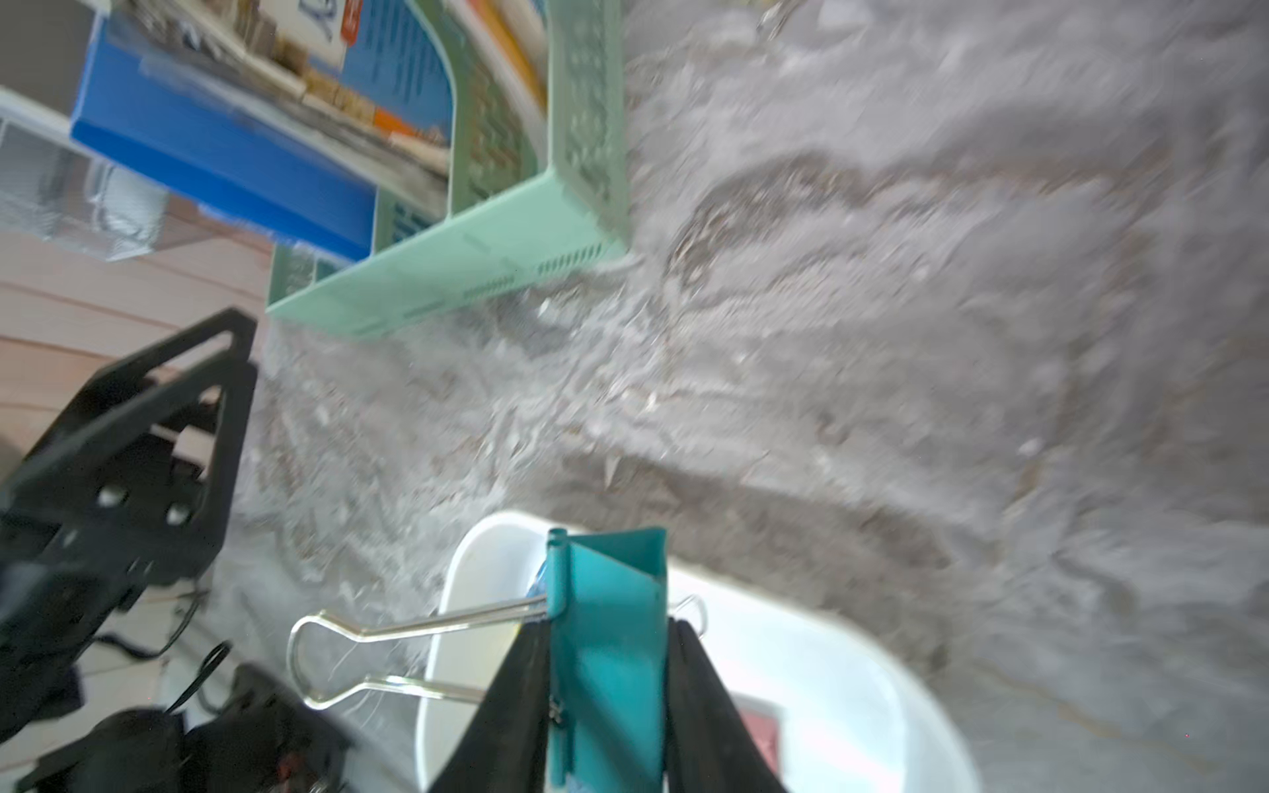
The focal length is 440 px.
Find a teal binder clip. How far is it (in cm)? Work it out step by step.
Pixel: (605, 571)
Opposite edges: (550, 660), (665, 660)
Size in the image = 665 − 550 = 115 px
Real size ≈ 2.2 cm
Depth = focal length × real size ÷ size in the image = 440 × 2.2 ÷ 115 = 8.4 cm
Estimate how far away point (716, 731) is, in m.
0.063
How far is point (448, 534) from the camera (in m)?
0.358
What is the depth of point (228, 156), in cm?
26.1
